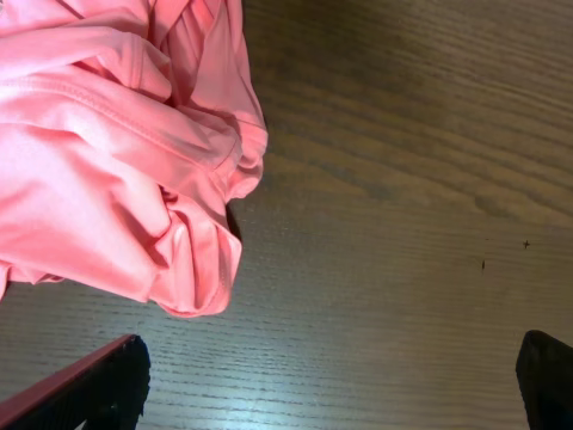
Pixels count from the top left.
1. what correction lines the end effector up with the pink shirt at [103, 131]? horizontal and vertical
9.9 cm left, 3.0 cm up
2. Estimate the distance between the camera and the pink shirt at [103, 131].
Roughly 17.4 cm
